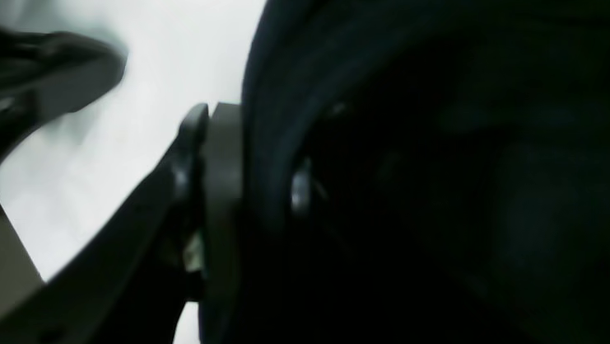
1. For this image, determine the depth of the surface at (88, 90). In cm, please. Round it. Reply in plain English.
The camera sees the surface at (88, 90) at a depth of 25 centimeters.
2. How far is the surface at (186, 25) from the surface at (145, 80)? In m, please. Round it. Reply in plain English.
A straight line from the surface at (186, 25) to the surface at (145, 80) would be 0.04 meters long.
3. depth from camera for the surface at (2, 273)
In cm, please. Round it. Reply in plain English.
Seen from the camera, the surface at (2, 273) lies at a depth of 134 centimeters.
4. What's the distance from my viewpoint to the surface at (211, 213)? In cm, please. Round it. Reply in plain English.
The depth of the surface at (211, 213) is 9 centimeters.
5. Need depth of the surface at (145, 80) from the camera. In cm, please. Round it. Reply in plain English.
The range from the camera to the surface at (145, 80) is 26 centimeters.
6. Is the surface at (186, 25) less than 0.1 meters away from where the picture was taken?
no
